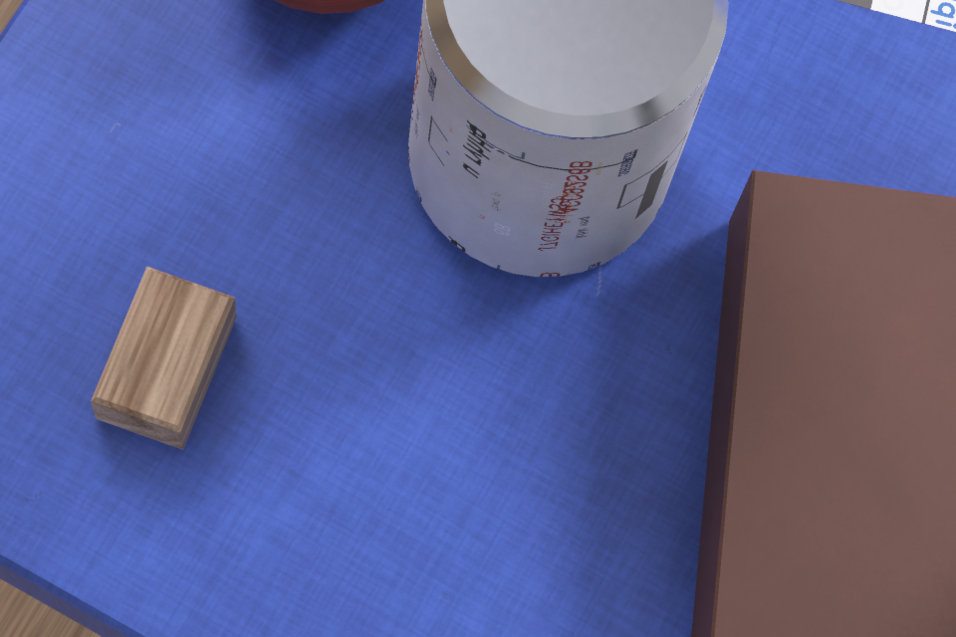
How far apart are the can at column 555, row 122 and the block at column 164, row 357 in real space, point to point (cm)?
Looks like 13.4 cm.
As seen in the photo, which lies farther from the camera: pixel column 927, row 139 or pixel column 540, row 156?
Pixel column 927, row 139, it's more distant.
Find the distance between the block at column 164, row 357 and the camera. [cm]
67.2 cm, roughly.
